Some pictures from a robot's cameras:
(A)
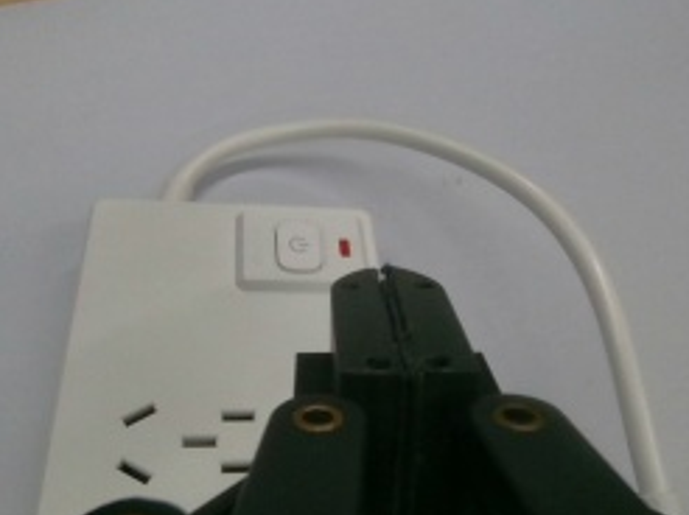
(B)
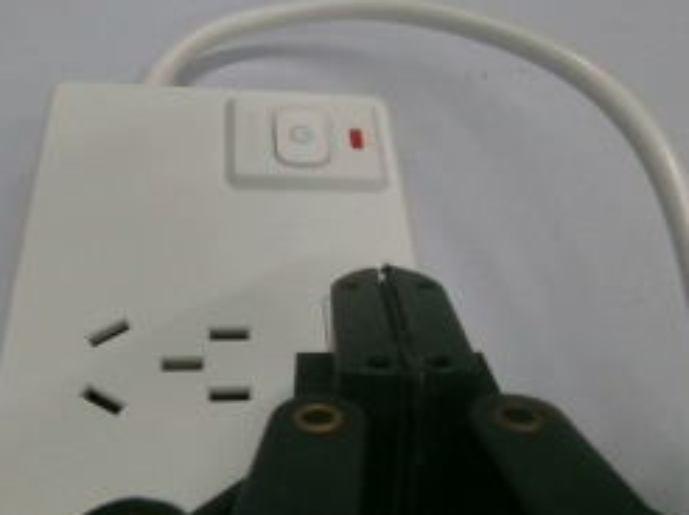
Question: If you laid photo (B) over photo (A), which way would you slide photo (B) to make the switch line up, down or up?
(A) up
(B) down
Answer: B

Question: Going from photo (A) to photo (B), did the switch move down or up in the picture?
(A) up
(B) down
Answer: A

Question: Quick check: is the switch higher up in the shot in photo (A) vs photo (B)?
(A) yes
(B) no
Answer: B

